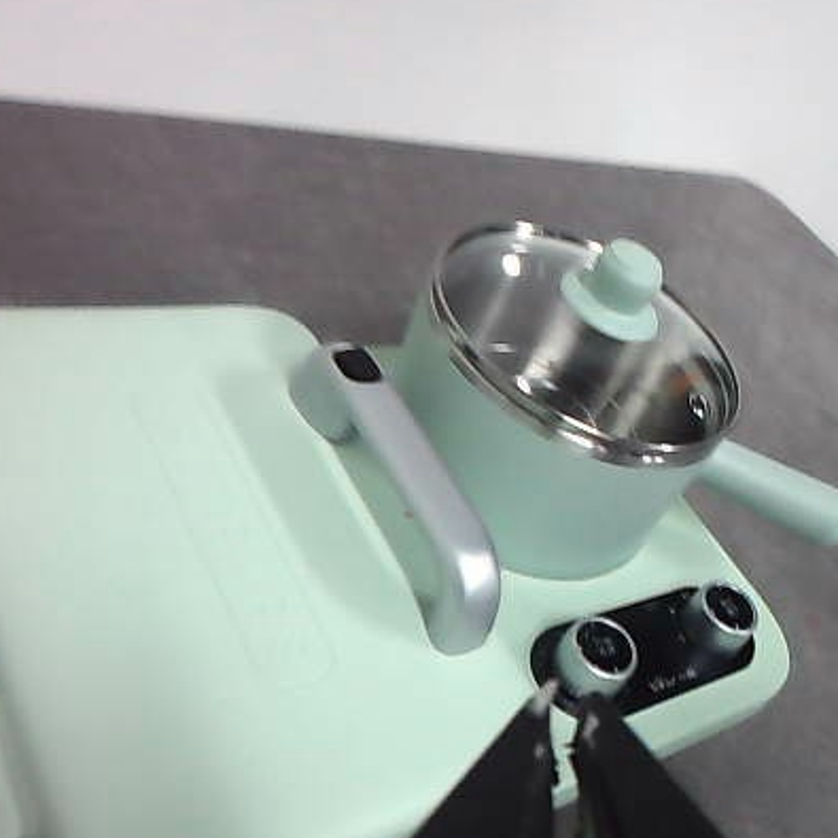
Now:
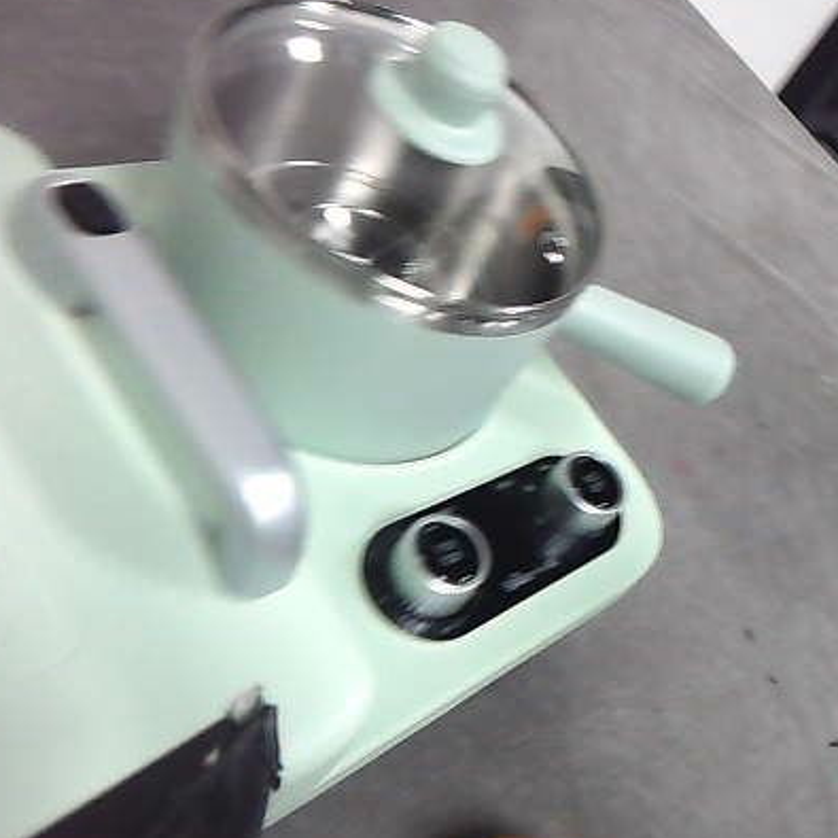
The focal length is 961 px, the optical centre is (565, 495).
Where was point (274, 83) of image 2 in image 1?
[487, 289]
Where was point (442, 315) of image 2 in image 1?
[608, 449]
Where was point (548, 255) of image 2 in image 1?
[694, 408]
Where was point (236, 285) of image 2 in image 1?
[453, 425]
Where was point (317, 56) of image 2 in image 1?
[518, 271]
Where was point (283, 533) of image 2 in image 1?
[484, 602]
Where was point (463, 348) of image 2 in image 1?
[623, 480]
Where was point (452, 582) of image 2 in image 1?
[607, 670]
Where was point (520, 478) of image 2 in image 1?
[665, 601]
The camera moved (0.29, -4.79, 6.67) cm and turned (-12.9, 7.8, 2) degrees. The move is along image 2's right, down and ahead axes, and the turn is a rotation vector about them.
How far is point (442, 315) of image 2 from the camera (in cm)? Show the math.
Same point in image 1: (608, 449)
Lens distortion: small
Corrected for the turn = (608, 449) rotated by (12.9, -7.8, -2) degrees = (470, 226)
Disparity in y = 226 − 315 = -89 px
Pixels from centre = 226 − 495 = -269 px
Depth = (focal length × move down − pixels from centre × move ahead) / disparity = (961 × (-4.79) − (-269) × 6.67) / (-89) = (-4603.19 − (-1794.23)) / (-89) = -2808.96 / (-89) = 31.6 cm
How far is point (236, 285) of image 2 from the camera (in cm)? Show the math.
Same point in image 1: (453, 425)
Lens distortion: small
Corrected for the turn = (453, 425) rotated by (12.9, -7.8, -2) degrees = (302, 201)
Disparity in y = 201 − 285 = -84 px
Pixels from centre = 201 − 495 = -294 px
Depth = (focal length × move down − pixels from centre × move ahead) / disparity = (961 × (-4.79) − (-294) × 6.67) / (-84) = (-4603.19 − (-1960.98)) / (-84) = -2642.21 / (-84) = 31.5 cm
